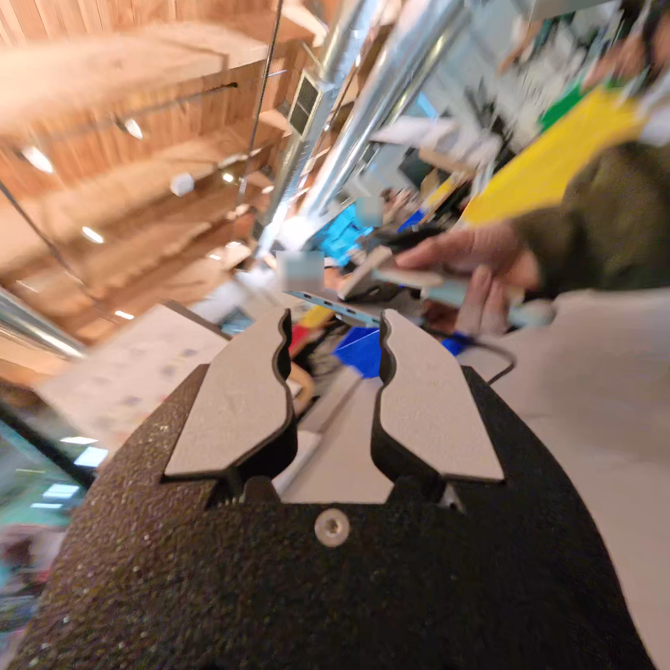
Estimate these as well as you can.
Which is the more faraway one, the hub located at (340, 307) or the blue bin located at (357, 350)?
blue bin
Which is the more faraway one, the grey table located at (598, 435) or pixel (97, 148)?
pixel (97, 148)
Which is the more faraway one, pixel (345, 65) or pixel (282, 103)?
pixel (282, 103)
